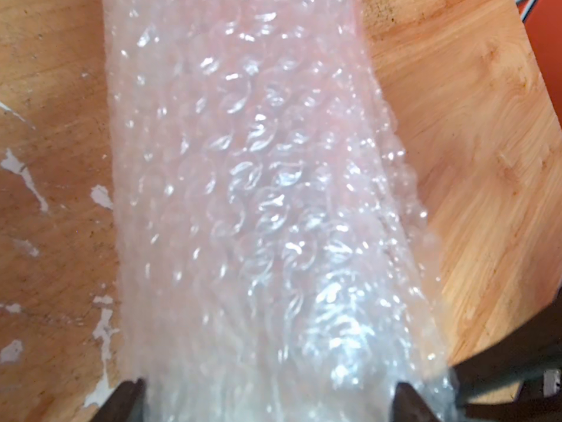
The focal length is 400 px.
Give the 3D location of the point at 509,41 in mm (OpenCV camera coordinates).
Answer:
(228, -160, 393)

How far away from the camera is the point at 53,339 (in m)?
0.126

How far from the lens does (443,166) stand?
283mm

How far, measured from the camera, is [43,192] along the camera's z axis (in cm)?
12.7

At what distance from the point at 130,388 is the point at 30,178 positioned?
75 mm

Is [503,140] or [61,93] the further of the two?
[503,140]

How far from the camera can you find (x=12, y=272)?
0.395 ft

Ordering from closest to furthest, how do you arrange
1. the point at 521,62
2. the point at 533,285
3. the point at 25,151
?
1. the point at 25,151
2. the point at 533,285
3. the point at 521,62

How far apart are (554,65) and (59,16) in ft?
1.835

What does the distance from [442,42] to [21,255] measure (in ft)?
1.015

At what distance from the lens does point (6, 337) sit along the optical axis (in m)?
0.118

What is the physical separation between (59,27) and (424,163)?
22.2 centimetres

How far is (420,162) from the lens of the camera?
0.266 m

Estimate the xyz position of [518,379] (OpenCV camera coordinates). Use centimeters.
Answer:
(7.0, 4.6, 12.3)

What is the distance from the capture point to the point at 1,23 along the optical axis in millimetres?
123

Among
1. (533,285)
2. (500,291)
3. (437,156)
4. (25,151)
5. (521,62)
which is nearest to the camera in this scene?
(25,151)

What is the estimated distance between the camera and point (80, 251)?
0.435ft

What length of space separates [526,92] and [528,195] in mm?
106

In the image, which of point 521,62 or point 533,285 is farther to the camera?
point 521,62

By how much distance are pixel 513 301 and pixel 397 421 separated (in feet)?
0.911

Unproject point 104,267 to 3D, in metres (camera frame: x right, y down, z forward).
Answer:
(-0.061, 0.018, 0.137)

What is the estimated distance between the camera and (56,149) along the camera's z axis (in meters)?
0.131

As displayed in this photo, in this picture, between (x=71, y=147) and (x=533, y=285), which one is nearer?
(x=71, y=147)
